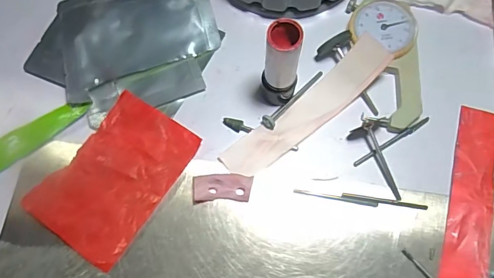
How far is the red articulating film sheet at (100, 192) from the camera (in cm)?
21.7
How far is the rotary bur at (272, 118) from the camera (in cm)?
22.7
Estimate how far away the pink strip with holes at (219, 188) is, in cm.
21.3
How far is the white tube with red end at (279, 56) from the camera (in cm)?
20.5
